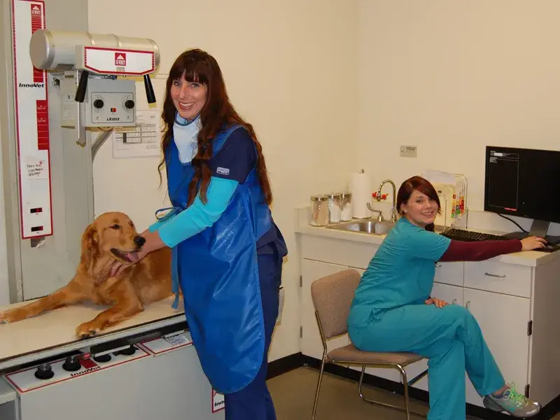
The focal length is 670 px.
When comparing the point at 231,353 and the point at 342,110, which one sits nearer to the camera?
the point at 231,353

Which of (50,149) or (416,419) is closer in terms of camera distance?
(50,149)

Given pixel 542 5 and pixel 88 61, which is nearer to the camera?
pixel 88 61

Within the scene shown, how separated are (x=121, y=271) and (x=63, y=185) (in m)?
0.47

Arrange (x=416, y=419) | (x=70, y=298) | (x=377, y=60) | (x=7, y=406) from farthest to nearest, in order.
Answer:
1. (x=377, y=60)
2. (x=416, y=419)
3. (x=70, y=298)
4. (x=7, y=406)

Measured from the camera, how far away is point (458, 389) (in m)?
2.78

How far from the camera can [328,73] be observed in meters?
3.84

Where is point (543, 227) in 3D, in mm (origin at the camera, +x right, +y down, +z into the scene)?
(1289, 87, 3283)

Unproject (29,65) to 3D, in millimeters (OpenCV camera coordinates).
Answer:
(-910, -524, 2436)

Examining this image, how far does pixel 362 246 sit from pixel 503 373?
0.90 meters

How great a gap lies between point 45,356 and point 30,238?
2.26ft

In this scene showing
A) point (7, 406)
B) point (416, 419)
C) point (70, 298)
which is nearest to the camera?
point (7, 406)

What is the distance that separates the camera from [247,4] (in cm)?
336

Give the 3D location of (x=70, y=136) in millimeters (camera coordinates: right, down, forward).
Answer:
(-799, -279, 2561)

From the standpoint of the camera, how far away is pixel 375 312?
288cm

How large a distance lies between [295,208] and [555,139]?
1.37m

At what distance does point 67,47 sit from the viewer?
2160 millimetres

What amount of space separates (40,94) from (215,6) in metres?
1.08

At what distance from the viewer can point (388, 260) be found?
9.55 ft

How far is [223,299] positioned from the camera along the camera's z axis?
218 cm

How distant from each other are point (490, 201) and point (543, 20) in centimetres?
92

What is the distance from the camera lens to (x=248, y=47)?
3.38 m

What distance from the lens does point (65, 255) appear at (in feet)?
8.59
